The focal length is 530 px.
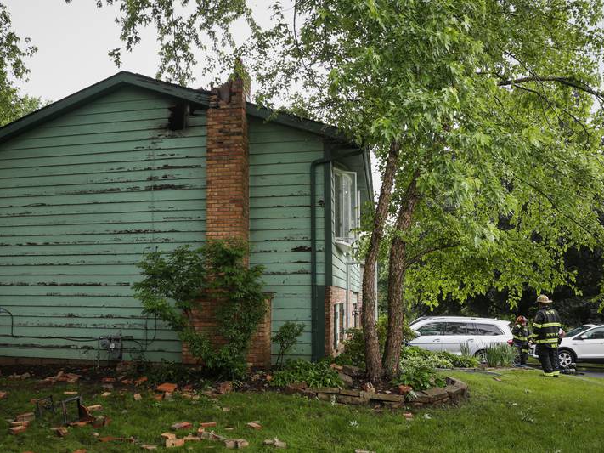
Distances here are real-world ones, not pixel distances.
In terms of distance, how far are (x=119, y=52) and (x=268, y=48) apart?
4.13 metres

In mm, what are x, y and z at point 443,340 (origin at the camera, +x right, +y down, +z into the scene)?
(4500, 3633, 16900)

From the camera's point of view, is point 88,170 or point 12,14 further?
point 12,14

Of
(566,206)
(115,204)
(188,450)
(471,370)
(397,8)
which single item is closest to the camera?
(188,450)

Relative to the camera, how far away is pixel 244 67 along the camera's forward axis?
31.8 feet

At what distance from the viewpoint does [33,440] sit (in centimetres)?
567

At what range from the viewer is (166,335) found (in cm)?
983

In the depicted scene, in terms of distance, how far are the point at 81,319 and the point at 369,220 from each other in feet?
19.5

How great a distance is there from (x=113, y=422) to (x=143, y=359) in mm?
3525

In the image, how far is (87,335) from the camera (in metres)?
10.2

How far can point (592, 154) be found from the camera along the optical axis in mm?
9170

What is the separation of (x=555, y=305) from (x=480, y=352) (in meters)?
9.71

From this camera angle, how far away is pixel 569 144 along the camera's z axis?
9.30 metres

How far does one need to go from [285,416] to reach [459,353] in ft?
36.7

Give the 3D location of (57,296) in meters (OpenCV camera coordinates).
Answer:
(-4.89, 1.39, 10.52)

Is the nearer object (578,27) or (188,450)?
(188,450)

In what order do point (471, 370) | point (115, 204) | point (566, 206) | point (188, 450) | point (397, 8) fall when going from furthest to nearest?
point (471, 370)
point (115, 204)
point (566, 206)
point (397, 8)
point (188, 450)

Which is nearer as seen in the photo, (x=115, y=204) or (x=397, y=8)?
(x=397, y=8)

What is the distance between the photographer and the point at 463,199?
6.25 m

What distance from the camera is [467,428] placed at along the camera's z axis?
674 centimetres

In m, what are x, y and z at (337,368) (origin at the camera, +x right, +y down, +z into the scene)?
(0.60, 2.37, 8.85)

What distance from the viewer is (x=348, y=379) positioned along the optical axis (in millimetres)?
8249

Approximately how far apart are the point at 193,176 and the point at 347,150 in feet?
9.84
